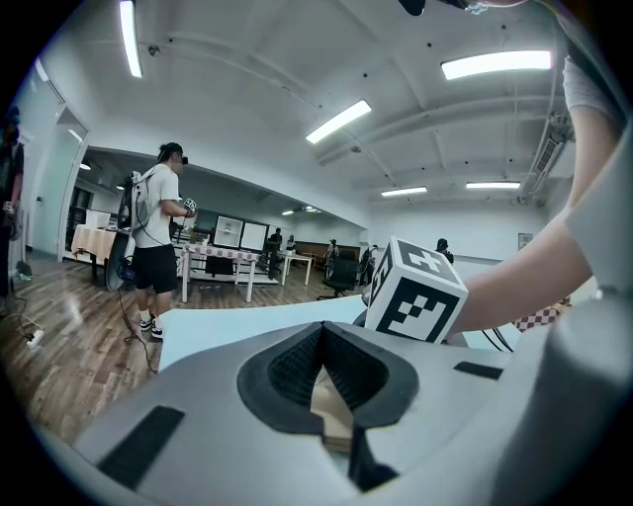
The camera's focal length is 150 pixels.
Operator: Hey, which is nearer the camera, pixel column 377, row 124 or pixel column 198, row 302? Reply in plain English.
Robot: That's pixel column 198, row 302.
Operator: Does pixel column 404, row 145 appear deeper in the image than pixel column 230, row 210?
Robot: nope
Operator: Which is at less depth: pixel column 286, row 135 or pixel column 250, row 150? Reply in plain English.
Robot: Closer: pixel column 250, row 150
